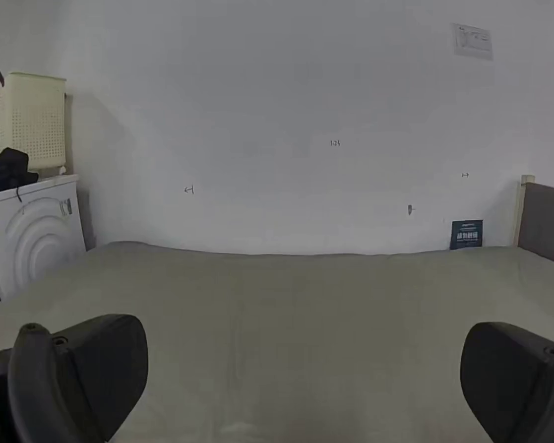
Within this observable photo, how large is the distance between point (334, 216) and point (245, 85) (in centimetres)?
66.7

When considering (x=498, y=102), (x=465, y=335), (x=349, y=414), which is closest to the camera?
(x=349, y=414)

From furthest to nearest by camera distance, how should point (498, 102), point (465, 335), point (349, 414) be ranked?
point (498, 102) → point (465, 335) → point (349, 414)

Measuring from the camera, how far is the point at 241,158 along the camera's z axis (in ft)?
3.780

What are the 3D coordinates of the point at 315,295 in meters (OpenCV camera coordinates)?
(0.112, 0.225, 0.828)

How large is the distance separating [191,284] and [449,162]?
1137mm

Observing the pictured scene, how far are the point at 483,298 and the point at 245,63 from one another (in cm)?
123.6

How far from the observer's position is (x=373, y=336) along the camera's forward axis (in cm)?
61.6

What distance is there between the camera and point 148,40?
1.055 meters

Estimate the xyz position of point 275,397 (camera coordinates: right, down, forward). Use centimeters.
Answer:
(-1.1, 32.6, 46.0)

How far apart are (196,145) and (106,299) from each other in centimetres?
72.3

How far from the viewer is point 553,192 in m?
0.754

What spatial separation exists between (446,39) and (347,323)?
1216 millimetres

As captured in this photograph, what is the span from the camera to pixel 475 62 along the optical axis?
35.80 inches

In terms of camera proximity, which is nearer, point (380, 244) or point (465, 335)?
point (465, 335)

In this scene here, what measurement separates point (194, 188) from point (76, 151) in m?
0.758

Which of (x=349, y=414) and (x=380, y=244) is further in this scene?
(x=380, y=244)

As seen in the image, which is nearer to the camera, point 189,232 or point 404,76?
point 404,76

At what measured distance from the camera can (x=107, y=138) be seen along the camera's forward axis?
1.209m

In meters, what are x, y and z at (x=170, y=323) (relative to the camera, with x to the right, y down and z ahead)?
(-0.278, 0.268, 0.680)

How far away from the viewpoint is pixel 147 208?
1267 millimetres

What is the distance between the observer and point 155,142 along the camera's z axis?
1.181 metres

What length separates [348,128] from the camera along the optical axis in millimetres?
1071
